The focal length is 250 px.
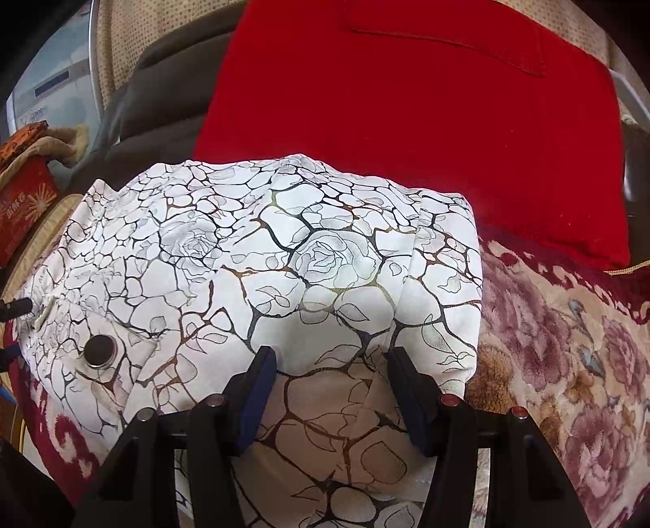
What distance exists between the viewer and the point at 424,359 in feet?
0.405

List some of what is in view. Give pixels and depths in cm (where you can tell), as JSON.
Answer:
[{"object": "floral blanket", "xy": [569, 345]}, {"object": "red cushion", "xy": [406, 102], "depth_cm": 30.0}]

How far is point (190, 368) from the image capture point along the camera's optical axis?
0.117 meters

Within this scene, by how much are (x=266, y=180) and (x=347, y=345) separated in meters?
0.196

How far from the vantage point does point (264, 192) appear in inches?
9.01

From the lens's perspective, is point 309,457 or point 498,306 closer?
point 309,457

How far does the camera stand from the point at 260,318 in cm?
14.7

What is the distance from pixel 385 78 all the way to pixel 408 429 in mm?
450

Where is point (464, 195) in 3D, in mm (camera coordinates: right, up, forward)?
(200, 132, 315)

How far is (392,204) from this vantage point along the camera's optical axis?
224 mm

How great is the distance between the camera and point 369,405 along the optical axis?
0.350 feet

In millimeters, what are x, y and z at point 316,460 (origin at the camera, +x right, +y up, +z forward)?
(-5, -74, 86)

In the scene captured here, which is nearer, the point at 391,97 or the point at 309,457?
the point at 309,457

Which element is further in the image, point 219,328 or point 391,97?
point 391,97

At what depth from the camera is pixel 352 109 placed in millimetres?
318

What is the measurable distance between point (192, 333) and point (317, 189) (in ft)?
0.538

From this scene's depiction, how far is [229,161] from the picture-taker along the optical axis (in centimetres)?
35.7
